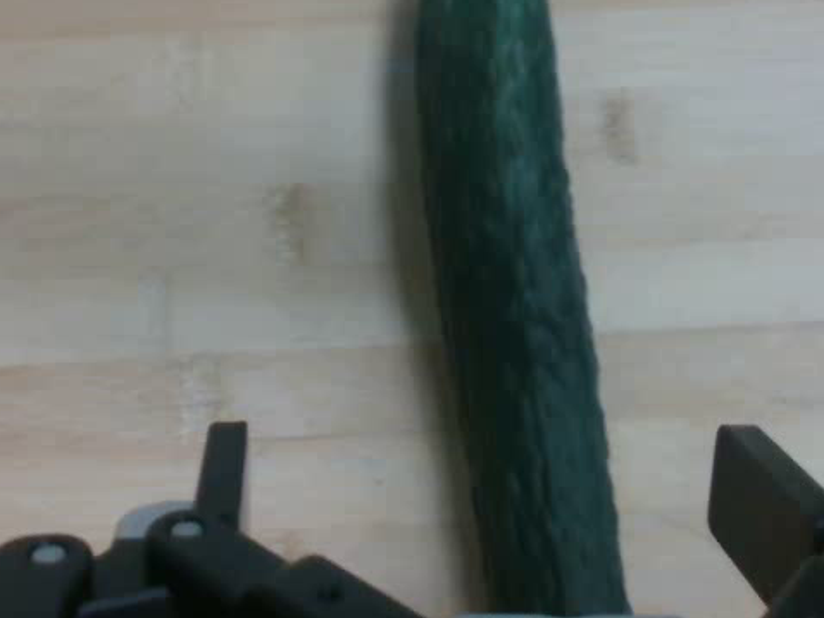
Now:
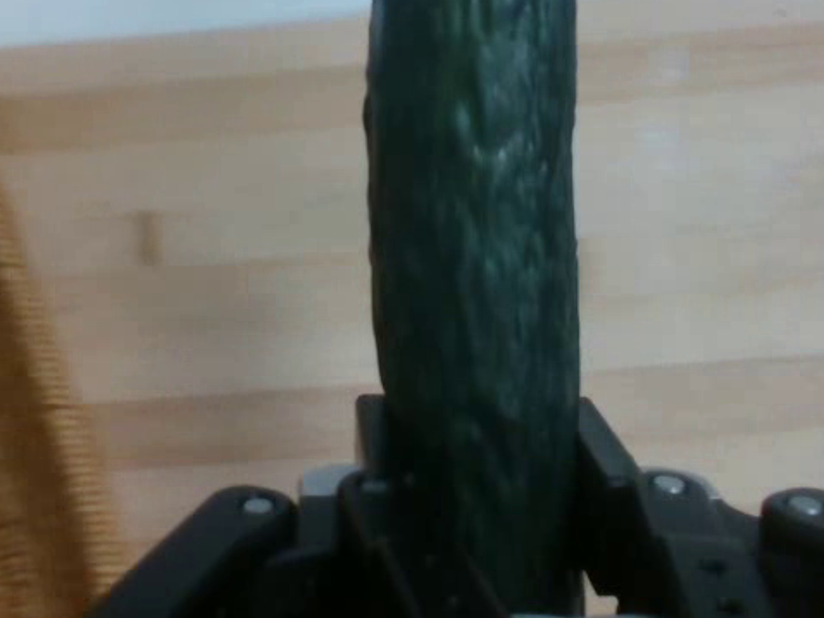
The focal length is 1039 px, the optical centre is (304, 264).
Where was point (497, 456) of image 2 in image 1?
moved
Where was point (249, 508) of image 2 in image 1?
on the gripper
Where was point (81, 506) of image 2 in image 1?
out of view
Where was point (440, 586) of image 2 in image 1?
on the gripper
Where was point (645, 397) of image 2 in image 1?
[375, 393]
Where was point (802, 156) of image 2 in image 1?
[573, 104]
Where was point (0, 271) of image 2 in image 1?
out of view
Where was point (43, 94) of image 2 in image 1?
out of view
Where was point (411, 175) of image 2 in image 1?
moved
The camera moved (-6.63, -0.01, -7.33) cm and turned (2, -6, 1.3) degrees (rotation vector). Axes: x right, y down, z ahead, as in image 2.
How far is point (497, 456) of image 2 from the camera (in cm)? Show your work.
In image 1: it moved, so can't triangulate
Depth ≈ 14.5 cm
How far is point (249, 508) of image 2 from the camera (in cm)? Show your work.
In image 1: it moves with the camera, so can't triangulate
Depth ≈ 13.2 cm
